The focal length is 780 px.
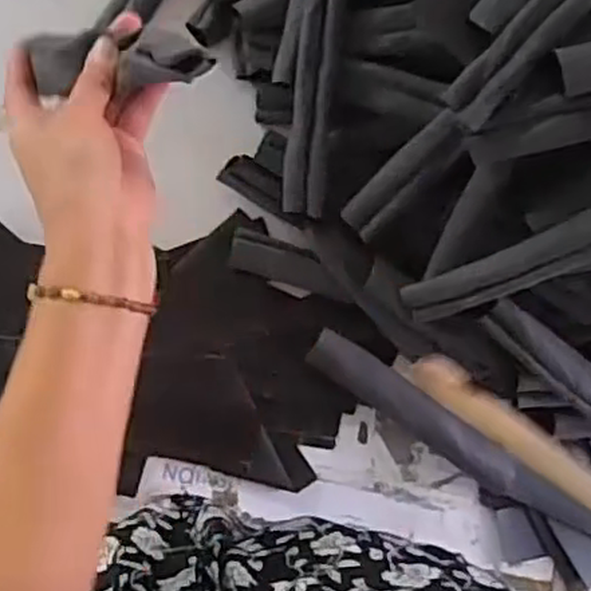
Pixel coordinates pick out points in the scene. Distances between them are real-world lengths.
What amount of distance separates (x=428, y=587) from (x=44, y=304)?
0.246 m

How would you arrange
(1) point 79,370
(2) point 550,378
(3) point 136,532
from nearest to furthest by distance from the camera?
(1) point 79,370 < (3) point 136,532 < (2) point 550,378

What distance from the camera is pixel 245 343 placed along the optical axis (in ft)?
2.101

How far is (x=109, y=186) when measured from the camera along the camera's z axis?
40.7 cm

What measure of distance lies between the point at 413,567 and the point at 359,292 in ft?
0.818

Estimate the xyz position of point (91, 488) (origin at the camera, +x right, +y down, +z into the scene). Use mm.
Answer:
(-103, 97, 392)

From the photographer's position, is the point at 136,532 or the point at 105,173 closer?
the point at 105,173

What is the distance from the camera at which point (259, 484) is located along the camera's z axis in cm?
64.6

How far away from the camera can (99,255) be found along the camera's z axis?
1.302 feet

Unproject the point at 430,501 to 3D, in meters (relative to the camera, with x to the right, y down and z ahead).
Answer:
(0.112, 0.172, 0.671)

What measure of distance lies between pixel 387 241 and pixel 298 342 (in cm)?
11.1

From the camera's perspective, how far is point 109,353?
396mm

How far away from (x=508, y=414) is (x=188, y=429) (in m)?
0.362

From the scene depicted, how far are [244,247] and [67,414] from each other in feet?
0.899

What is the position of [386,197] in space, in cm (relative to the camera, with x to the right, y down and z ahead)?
(7.0, -7.7, 61.5)

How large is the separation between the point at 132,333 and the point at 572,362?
14.29 inches

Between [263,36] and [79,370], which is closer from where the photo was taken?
[79,370]

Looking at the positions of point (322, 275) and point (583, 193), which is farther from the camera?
point (322, 275)

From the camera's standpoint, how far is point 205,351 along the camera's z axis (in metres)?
0.636

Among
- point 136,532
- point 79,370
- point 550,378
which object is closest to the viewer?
point 79,370

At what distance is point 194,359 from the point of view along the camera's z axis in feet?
2.085

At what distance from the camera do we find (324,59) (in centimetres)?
59.6

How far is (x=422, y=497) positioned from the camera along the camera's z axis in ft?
2.200
